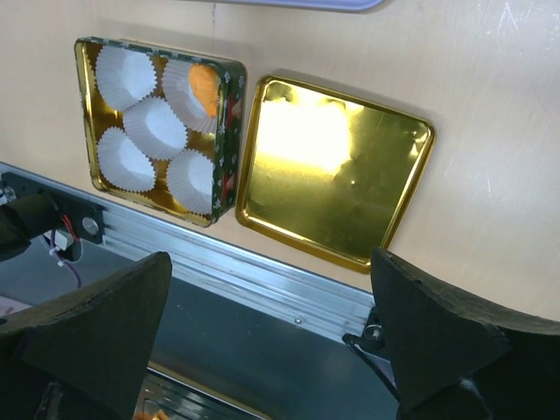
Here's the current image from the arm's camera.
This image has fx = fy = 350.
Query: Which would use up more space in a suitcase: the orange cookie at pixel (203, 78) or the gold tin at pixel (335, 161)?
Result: The gold tin.
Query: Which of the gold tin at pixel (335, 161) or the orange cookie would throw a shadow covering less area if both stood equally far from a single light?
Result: The orange cookie.
